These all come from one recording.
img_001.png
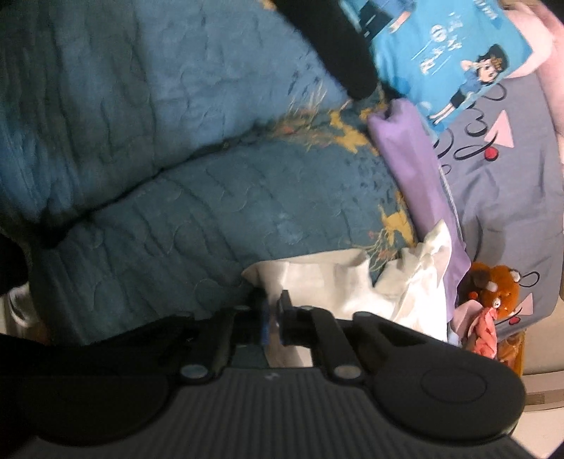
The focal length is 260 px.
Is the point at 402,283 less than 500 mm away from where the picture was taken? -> yes
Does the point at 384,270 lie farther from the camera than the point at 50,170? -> yes
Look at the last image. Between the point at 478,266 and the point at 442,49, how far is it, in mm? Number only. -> 542
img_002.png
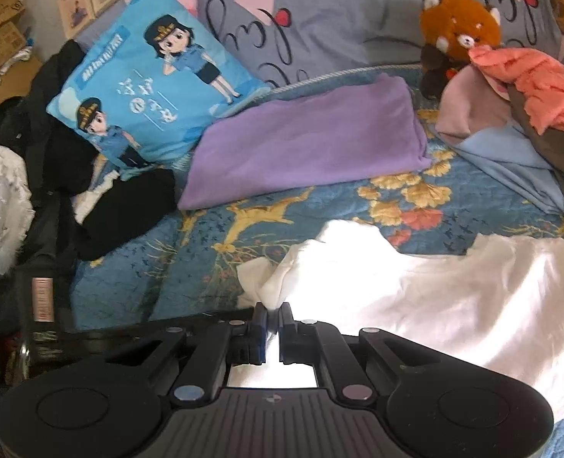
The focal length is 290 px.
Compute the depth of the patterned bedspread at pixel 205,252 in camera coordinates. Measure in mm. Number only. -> 399
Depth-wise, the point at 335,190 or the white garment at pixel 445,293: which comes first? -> white garment at pixel 445,293
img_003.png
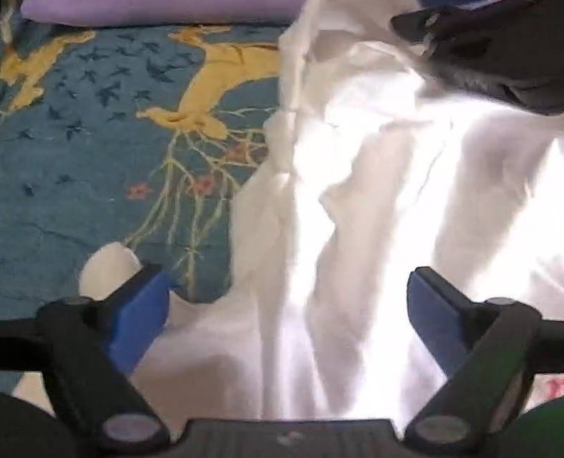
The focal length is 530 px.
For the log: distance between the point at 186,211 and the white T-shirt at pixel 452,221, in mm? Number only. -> 116
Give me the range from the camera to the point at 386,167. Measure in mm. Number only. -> 224
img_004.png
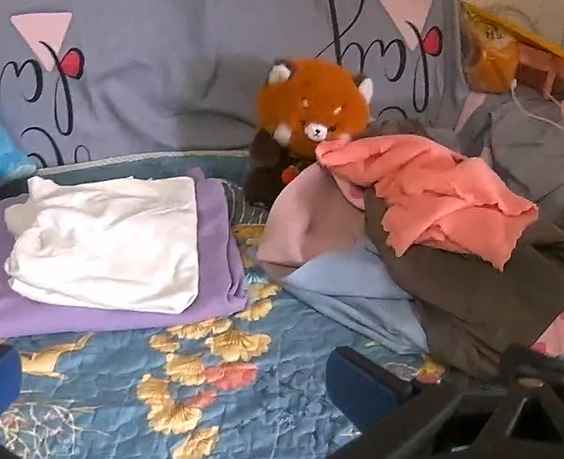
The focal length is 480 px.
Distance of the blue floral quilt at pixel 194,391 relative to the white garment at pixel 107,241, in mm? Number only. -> 187
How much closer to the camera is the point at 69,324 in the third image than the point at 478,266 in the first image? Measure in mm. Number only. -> 443
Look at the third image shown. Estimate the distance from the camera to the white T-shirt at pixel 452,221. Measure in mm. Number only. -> 227
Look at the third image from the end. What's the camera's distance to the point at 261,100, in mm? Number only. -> 603
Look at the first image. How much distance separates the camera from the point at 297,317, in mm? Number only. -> 104
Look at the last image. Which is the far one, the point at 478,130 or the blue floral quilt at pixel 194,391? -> point at 478,130
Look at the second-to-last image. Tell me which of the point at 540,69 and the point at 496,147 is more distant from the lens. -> point at 496,147
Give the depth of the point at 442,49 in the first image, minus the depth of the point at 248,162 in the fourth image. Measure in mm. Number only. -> -414
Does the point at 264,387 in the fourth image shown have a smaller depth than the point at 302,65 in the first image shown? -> no
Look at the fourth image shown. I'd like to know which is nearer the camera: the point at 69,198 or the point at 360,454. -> point at 360,454
